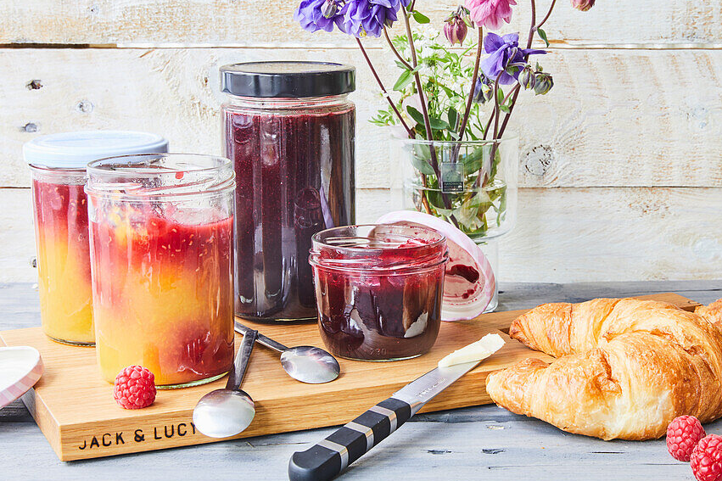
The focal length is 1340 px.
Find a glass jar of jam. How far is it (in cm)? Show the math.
Position in the image: (286, 176)
Opposite edges: (274, 320), (295, 62)
Span in the image = sqrt((295 - 274)^2 + (320 - 62)^2) = 259 px
Physical span: about 17.1 cm
Distance = focal length * physical span / span in the image = 1340 * 17.1 / 259 = 88.5 cm
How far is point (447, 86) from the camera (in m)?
0.969
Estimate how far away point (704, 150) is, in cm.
110.3
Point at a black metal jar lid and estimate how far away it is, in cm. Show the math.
Position in the image: (288, 79)
Opposite edges: (221, 79), (355, 79)
Span in the image = 355 - 221 = 134 px
Physical span: about 8.7 cm
Distance = focal length * physical span / span in the image = 1340 * 8.7 / 134 = 87.0 cm
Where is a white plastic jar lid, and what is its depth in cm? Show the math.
Position in the image: (90, 146)
Opposite edges: (22, 153), (166, 141)
Span in the image = sqrt((166 - 22)^2 + (153 - 141)^2) = 144 px
Physical span: about 9.0 cm
Distance = focal length * physical span / span in the image = 1340 * 9.0 / 144 = 83.8 cm
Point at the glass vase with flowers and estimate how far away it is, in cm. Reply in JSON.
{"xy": [455, 67], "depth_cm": 94.6}
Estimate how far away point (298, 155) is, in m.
0.874
